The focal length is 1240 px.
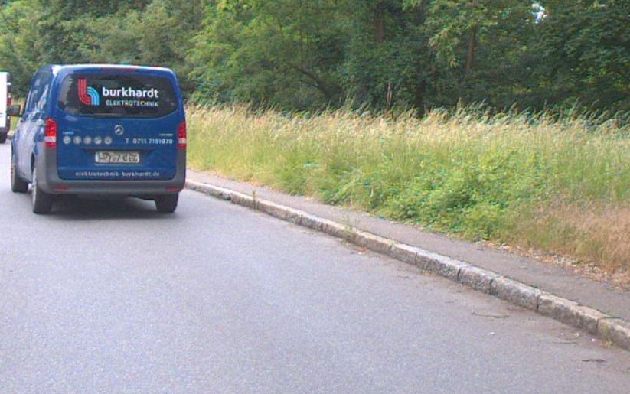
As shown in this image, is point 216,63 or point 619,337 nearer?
point 619,337

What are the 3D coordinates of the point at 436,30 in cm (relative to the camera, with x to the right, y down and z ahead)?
(316, -409, 3178)

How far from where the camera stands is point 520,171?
1458 cm

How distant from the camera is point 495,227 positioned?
43.5ft

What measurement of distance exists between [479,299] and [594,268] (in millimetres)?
1712

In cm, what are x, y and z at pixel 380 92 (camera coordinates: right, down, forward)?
(165, -252, 3118)

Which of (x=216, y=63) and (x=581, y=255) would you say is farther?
(x=216, y=63)

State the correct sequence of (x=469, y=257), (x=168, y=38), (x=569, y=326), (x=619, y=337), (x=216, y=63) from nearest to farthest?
(x=619, y=337), (x=569, y=326), (x=469, y=257), (x=216, y=63), (x=168, y=38)

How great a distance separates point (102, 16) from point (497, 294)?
38.4 meters

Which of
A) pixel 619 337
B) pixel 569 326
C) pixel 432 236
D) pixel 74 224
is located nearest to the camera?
pixel 619 337

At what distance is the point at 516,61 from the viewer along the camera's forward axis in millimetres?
37703

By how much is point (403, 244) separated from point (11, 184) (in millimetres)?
10302

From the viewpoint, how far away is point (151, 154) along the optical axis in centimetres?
1506

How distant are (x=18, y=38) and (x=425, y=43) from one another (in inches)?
1390

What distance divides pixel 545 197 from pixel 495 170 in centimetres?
126

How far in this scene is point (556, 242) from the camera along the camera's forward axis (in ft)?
39.9

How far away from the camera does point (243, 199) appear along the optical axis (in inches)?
708

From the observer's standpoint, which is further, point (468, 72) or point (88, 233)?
point (468, 72)

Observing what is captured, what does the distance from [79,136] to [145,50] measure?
28.5 m

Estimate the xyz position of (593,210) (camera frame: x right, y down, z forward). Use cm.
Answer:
(274, 13, 1220)

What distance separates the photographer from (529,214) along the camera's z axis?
42.1 ft

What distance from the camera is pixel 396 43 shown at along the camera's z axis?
103 feet

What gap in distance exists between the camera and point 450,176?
1496cm
